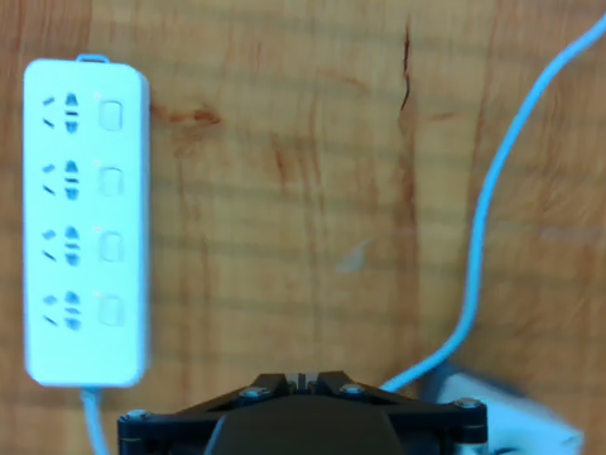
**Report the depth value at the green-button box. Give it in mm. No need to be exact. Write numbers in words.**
Can't see any green-button box.

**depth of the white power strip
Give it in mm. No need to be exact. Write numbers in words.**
Three hundred seventy-two millimetres.

